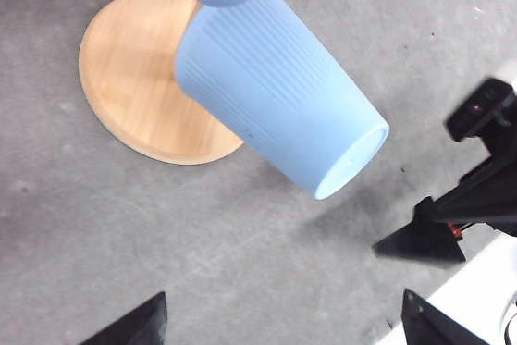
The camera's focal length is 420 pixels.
Operator: What's your best estimate of how long the ribbed blue cup located at 250,61 is? Tell me briefly.
Robot: Around 12.9 centimeters long.
Operator: how wide the ribbed blue cup located at 250,61 is? Tell me briefly.
Robot: 6.9 centimeters or so.
Operator: From the camera, how far is the ribbed blue cup located at 250,61? Tell me briefly.
Robot: Close to 21.7 centimeters.
